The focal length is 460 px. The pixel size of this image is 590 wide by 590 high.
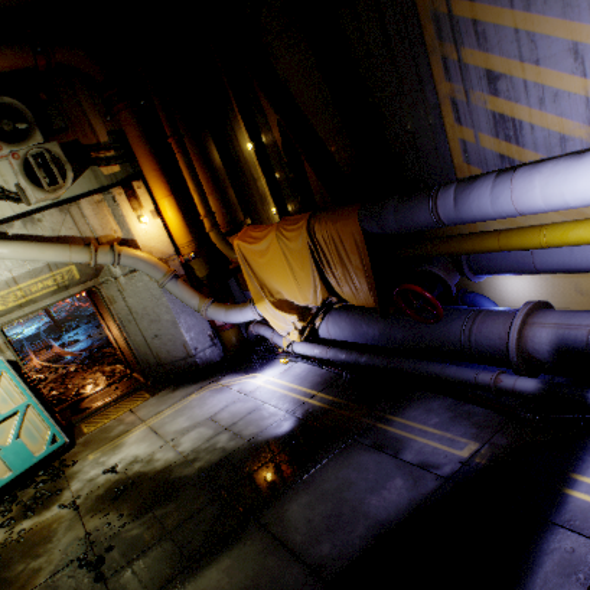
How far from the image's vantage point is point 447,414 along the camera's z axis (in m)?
5.23

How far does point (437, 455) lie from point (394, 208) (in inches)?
120

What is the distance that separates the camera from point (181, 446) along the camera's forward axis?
7.06 meters

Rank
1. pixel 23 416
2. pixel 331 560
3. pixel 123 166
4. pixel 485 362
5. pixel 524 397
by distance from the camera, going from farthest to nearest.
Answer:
pixel 123 166 > pixel 23 416 > pixel 485 362 > pixel 524 397 > pixel 331 560

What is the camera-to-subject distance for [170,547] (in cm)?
481

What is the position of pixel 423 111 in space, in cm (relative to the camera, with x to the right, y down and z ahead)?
(174, -241, 643)

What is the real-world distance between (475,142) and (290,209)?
465 cm

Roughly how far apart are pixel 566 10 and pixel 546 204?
1.95 m

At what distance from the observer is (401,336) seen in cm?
667

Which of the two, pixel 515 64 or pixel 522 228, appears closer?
pixel 522 228

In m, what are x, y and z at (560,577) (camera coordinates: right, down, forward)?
(1.85, 1.97, 2.89)

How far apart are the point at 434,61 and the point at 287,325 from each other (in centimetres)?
491

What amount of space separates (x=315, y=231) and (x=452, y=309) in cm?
247

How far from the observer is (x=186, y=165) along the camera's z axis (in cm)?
938

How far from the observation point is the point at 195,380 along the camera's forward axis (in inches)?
386

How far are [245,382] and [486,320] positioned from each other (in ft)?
15.3

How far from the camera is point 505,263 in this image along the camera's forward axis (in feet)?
17.8

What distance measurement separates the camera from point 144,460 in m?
7.05

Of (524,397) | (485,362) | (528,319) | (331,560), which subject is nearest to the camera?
(331,560)

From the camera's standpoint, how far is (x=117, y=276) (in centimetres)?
987

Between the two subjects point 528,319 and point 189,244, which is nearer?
point 528,319

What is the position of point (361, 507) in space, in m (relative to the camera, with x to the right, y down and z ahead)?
(0.66, 2.10, 4.30)

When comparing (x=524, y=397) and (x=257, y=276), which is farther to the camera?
(x=257, y=276)
